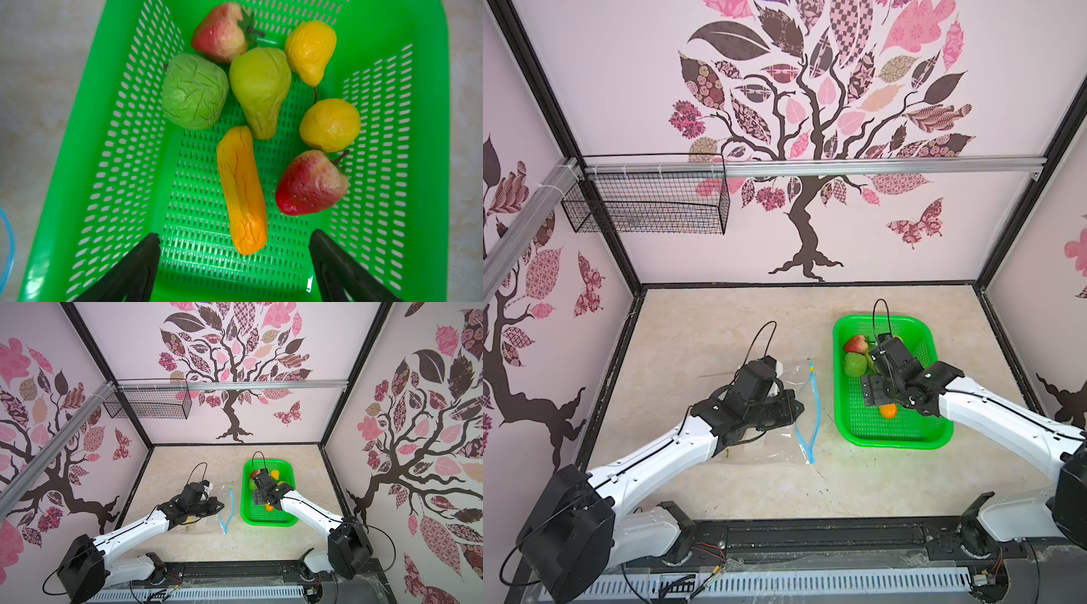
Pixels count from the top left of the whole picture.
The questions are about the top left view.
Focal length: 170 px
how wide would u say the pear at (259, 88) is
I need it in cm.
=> approximately 5.4 cm
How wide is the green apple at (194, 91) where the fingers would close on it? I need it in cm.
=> approximately 5.5 cm
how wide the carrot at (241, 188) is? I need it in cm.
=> approximately 3.8 cm
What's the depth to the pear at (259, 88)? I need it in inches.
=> approximately 6.2 in
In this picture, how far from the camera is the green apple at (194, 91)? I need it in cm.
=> approximately 14.4 cm
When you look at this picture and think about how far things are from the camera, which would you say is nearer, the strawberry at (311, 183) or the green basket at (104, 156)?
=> the green basket
